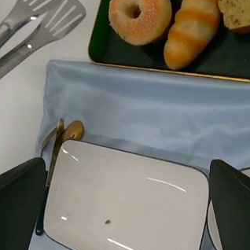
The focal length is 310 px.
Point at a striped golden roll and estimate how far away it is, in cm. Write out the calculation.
Position in the image: (193, 19)
Opposite edges: (175, 12), (216, 31)
Size in pixels = sqrt((216 - 175)^2 + (31 - 12)^2) = 45 px
Actual size ≈ 5.8 cm
Depth = focal length * actual size / size in pixels = 310 * 5.8 / 45 = 40.0 cm
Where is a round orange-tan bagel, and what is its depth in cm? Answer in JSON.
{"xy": [140, 8], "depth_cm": 39.7}
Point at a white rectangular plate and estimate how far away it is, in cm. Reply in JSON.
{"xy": [127, 215], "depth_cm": 41.3}
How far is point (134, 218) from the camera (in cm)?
40.5
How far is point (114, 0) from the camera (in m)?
0.426
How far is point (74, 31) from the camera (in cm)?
54.8
